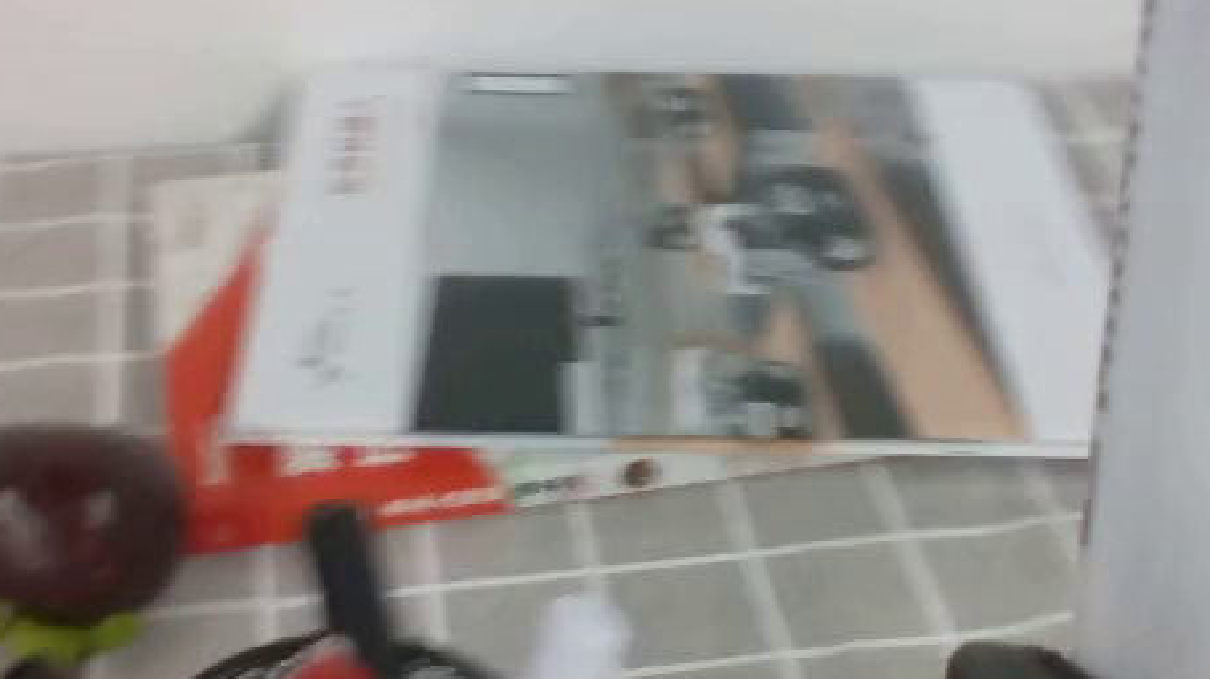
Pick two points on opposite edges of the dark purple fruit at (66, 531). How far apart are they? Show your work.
Actual span ≈ 5.3 cm
Edges: (66, 425), (66, 624)
Span in pixels = 624 − 425 = 199 px
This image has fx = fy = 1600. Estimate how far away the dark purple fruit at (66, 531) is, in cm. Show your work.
Depth = focal length × actual span / span in pixels = 1600 × 5.3 / 199 = 42.6 cm
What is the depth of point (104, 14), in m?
0.596
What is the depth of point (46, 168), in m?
0.635
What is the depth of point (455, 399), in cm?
49.2
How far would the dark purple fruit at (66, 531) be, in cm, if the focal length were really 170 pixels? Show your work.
Depth = focal length × actual span / span in pixels = 170 × 5.3 / 199 = 4.5 cm
